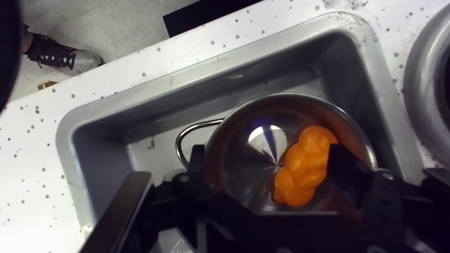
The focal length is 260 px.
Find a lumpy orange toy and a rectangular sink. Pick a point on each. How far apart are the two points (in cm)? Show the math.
Lumpy orange toy: pixel (304, 168), depth ≈ 18.6 cm
Rectangular sink: pixel (197, 75), depth ≈ 19.7 cm
Gap in the image plane ≈ 10.5 cm
Depth gap = 19.7 - 18.6 = 1.1 cm
Total distance = √(gap in the image plane² + depth gap²) = √(10.5² + 1.1²) = 10.6 cm
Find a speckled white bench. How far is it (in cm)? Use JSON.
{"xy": [30, 175], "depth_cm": 22.9}
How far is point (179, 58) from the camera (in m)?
0.202
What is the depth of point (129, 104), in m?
0.206
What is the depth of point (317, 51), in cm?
20.3
